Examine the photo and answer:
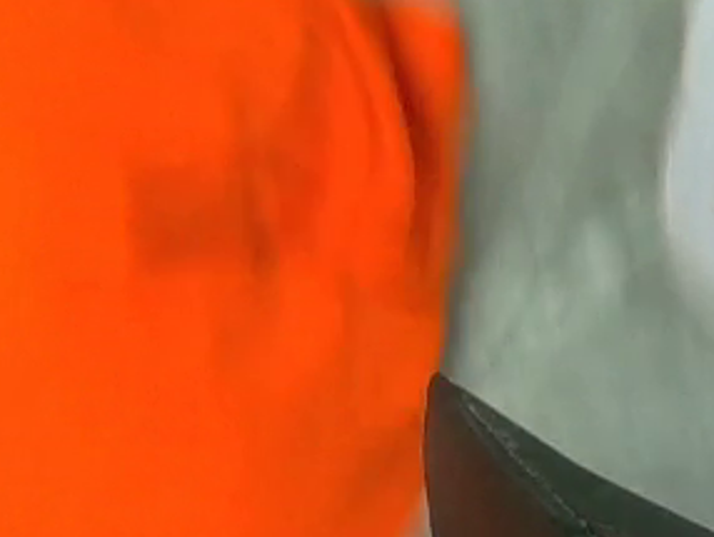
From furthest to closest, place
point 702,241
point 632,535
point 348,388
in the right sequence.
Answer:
point 348,388 > point 702,241 > point 632,535

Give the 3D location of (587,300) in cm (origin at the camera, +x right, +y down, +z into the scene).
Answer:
(7.7, 1.1, 34.5)

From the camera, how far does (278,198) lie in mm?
339

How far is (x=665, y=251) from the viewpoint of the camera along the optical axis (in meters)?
0.344

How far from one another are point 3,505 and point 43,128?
0.456ft

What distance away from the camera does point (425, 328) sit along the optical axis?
335mm

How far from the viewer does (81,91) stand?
0.347 meters

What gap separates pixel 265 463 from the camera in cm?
33.8

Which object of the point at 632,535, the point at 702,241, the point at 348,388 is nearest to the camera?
the point at 632,535

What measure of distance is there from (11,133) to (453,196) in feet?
0.526

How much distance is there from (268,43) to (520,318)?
12.9 cm

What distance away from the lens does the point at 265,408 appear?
0.336 m

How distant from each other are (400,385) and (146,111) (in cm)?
13.1

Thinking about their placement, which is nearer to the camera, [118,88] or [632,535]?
[632,535]

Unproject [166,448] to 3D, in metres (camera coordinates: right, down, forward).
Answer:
(-0.068, 0.064, 0.342)

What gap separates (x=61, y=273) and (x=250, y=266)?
70mm

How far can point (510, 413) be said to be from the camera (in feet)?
1.132

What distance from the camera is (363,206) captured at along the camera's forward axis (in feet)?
1.112

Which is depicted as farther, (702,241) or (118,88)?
(118,88)

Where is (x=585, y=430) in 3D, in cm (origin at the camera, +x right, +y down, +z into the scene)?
(7.6, 5.5, 34.4)

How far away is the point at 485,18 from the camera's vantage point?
1.142 feet

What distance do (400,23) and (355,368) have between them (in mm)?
120

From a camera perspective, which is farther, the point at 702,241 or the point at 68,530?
the point at 68,530
